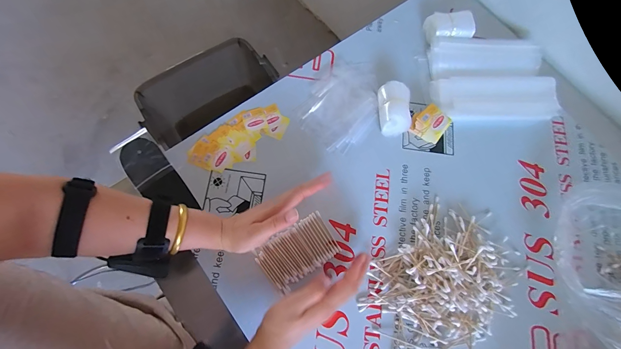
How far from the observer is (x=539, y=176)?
0.487 m

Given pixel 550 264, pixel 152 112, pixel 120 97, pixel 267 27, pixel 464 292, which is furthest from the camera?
pixel 267 27

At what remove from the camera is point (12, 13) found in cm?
109.1

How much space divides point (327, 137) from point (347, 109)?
0.204ft

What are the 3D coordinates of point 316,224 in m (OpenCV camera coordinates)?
(0.009, 0.079, 0.454)

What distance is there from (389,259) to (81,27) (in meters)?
1.318

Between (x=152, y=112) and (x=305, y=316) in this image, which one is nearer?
(x=305, y=316)

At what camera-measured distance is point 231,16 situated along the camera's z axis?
1109 millimetres

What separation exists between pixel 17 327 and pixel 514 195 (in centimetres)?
68.9

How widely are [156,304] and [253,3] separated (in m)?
1.090

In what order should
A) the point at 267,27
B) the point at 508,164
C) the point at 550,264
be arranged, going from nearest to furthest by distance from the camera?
the point at 550,264 < the point at 508,164 < the point at 267,27

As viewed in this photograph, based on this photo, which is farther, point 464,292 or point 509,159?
point 509,159

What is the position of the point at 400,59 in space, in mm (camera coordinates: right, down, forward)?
(168, -215, 540)

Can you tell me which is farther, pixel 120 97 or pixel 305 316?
pixel 120 97

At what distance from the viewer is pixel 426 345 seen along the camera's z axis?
0.408 metres

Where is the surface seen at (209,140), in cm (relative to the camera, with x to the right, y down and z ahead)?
(-16.8, -5.7, 48.3)

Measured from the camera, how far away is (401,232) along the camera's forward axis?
1.493 ft

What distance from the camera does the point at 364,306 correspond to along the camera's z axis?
421mm

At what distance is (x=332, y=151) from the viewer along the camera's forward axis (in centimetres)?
48.8

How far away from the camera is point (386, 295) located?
42.0 centimetres

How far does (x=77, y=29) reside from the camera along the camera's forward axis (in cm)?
105.4

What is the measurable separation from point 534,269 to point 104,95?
125.2cm

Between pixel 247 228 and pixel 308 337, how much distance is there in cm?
18.6
